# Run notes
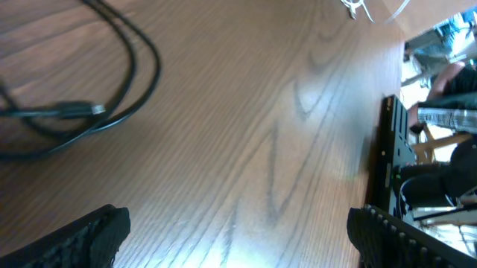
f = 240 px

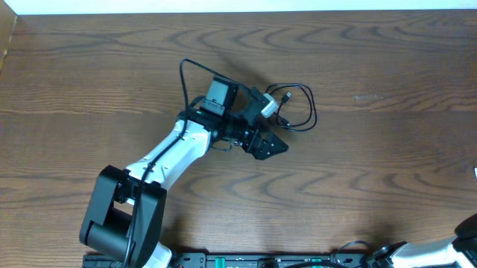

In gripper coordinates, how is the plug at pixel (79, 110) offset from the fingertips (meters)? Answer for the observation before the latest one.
left: 0.110, up: 0.014, forward: 0.085
